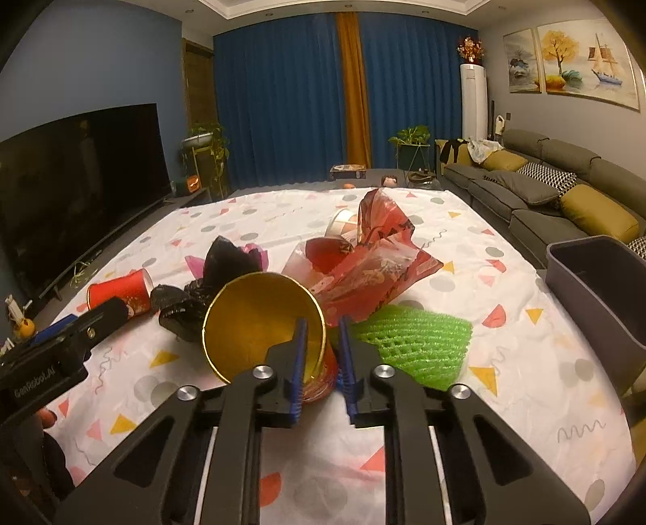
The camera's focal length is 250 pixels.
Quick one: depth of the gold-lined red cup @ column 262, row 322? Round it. ~16 cm.
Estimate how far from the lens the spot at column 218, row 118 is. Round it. ~276 cm.
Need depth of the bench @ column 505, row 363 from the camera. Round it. ~16 cm.
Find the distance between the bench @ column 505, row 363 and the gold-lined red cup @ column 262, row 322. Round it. ~21 cm.
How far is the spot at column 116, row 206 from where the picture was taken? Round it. ~120 cm.
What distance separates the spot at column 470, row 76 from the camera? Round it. ~198 cm.
